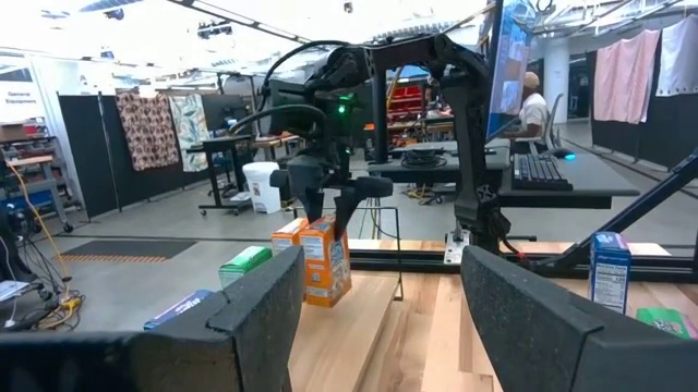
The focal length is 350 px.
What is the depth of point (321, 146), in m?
0.51
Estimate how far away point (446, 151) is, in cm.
126.4
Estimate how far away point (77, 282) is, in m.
2.95
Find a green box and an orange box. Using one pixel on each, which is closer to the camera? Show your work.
Green box: pixel (236, 265), depth ≈ 46.9 cm
Orange box: pixel (281, 235), depth ≈ 57.8 cm
Comparison: 46.9 < 57.8
Closer: green box
